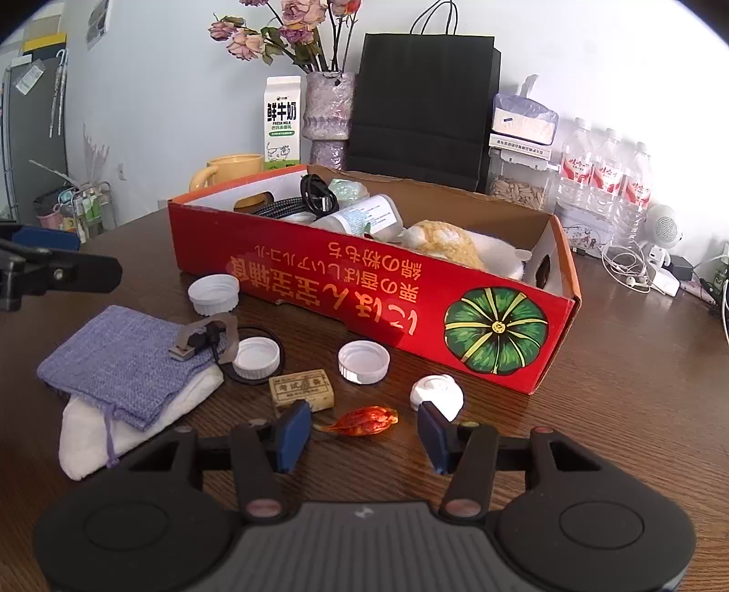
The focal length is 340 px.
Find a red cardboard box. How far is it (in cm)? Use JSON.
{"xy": [319, 283], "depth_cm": 21.9}
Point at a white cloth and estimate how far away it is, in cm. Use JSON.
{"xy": [85, 442], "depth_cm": 11.9}
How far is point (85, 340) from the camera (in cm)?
18.9
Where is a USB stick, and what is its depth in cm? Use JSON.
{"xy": [196, 342], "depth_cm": 18.0}
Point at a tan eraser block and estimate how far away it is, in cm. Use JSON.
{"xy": [301, 387], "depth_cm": 17.2}
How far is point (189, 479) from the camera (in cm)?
6.3
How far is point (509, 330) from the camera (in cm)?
17.6
